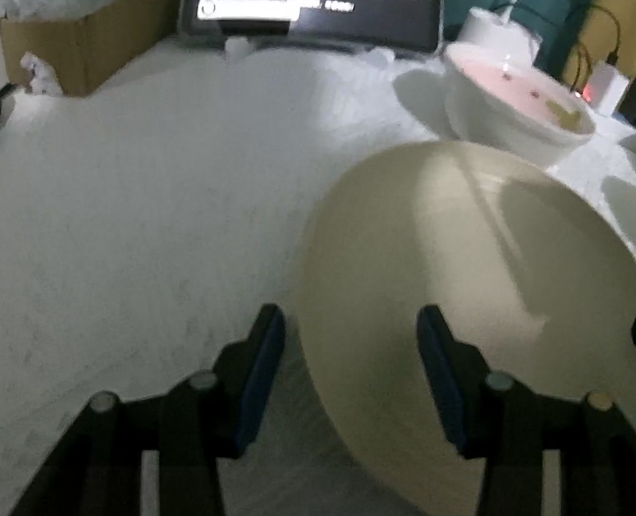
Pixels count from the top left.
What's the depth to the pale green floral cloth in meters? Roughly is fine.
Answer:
not in this picture
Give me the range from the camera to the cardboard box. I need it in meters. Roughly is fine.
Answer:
0.16m
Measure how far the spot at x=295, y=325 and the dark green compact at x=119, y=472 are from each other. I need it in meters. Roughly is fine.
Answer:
not visible
